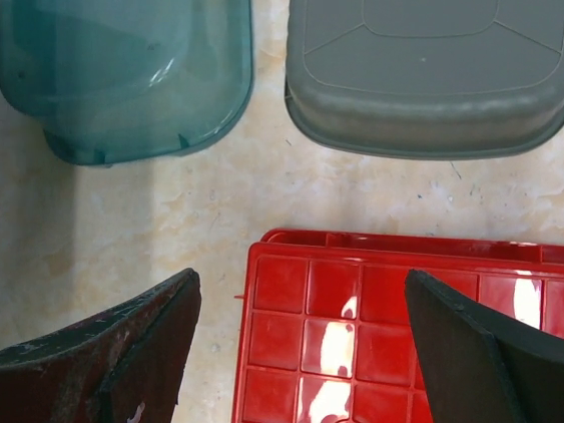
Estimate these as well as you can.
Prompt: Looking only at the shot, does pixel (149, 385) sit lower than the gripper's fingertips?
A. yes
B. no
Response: A. yes

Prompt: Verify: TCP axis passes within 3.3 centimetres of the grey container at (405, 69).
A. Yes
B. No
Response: B. No

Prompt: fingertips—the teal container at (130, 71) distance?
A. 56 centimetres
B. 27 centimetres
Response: B. 27 centimetres

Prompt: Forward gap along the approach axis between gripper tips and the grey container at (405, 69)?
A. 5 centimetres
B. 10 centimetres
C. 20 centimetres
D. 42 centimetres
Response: C. 20 centimetres

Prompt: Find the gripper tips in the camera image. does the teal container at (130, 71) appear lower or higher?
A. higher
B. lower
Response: A. higher

